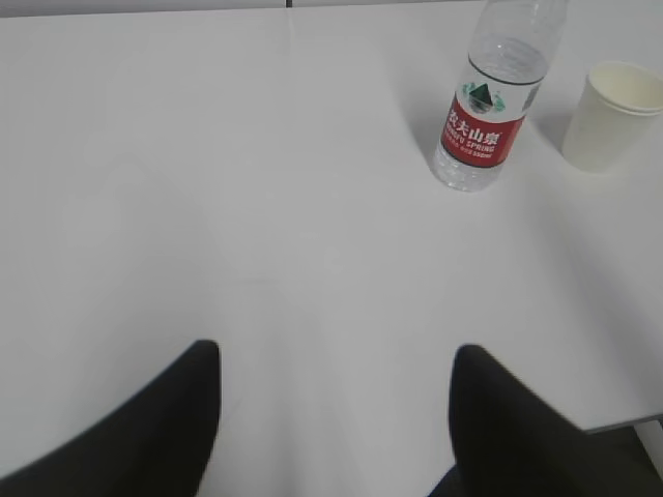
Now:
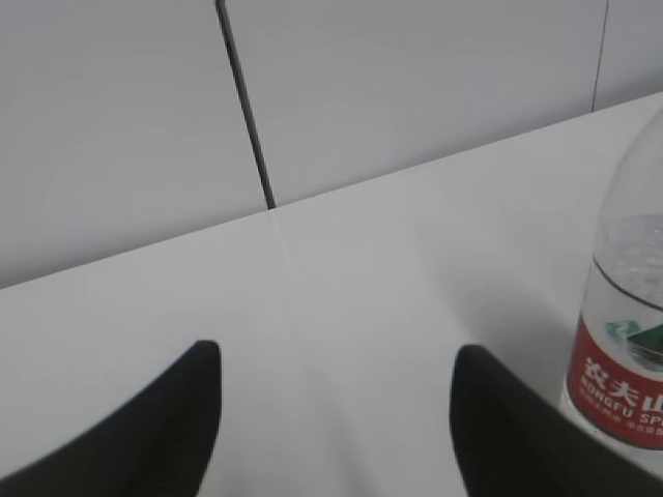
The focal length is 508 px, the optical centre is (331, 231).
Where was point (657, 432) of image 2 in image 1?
[473, 153]
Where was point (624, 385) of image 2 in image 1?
[463, 123]
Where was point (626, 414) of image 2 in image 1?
[461, 141]
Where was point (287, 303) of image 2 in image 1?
[288, 70]
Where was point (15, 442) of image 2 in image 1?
[103, 109]
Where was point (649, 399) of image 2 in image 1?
[472, 131]
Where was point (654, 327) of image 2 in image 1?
[481, 85]
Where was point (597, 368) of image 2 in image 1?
[454, 114]
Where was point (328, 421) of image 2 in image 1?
[304, 135]
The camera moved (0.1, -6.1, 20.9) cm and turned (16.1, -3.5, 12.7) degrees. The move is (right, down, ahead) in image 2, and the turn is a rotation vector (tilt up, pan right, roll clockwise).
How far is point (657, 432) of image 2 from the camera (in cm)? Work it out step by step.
In image 1: (473, 153)
Lens distortion: small
With the camera's turn undone = (473, 153) rotated by (-16.1, 3.5, -12.7) degrees = (500, 262)
Parallax in y = 262 - 432 = -170 px
Pixels from centre = 262 - 231 = 31 px
Depth = (focal length · move down - pixels from centre · move ahead) / parallax = (508 · (-6.1) - 31 · 20.9) / (-170) = (-3098.8 - 647.9) / (-170) = -3746.7 / (-170) = 22.0 cm
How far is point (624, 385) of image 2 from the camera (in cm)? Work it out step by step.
In image 1: (463, 123)
Lens distortion: small
With the camera's turn undone = (463, 123) rotated by (-16.1, 3.5, -12.7) degrees = (481, 236)
Parallax in y = 236 - 385 = -149 px
Pixels from centre = 236 - 231 = 5 px
Depth = (focal length · move down - pixels from centre · move ahead) / parallax = (508 · (-6.1) - 5 · 20.9) / (-149) = (-3098.8 - 104.5) / (-149) = -3203.3 / (-149) = 21.5 cm
